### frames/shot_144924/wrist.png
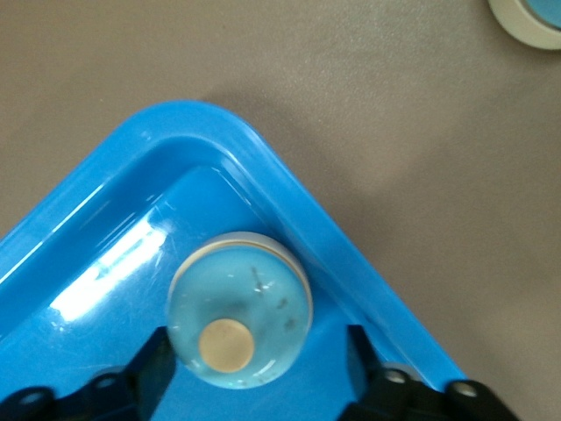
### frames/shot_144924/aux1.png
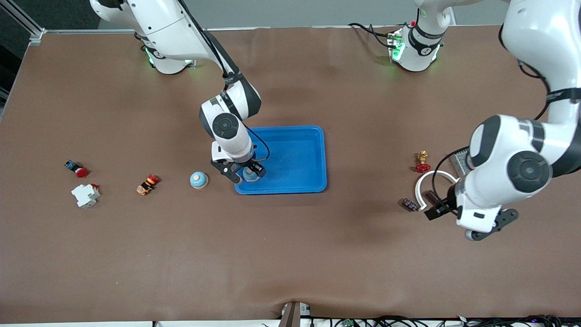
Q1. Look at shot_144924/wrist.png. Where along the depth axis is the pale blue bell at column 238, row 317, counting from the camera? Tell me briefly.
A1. It's 12.1 cm away.

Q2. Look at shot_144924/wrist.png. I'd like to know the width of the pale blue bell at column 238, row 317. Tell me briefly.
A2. Maybe 5.7 cm.

